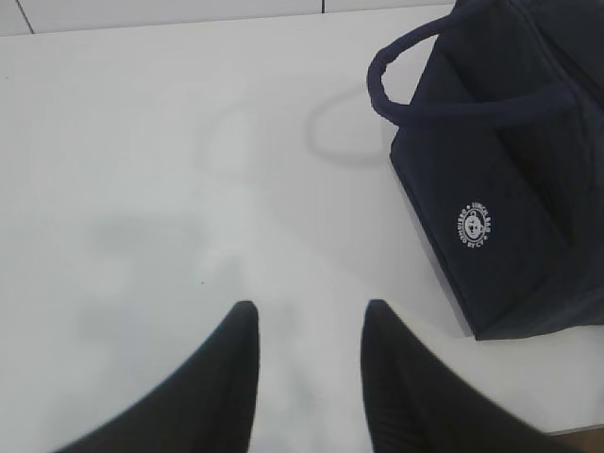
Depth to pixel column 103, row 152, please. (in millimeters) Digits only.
486
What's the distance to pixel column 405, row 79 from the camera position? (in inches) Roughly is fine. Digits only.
22
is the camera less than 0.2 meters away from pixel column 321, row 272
No
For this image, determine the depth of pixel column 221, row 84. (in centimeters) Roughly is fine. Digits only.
56
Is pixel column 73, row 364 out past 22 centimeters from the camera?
Yes
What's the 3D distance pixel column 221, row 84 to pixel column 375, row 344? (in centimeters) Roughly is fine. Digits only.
51
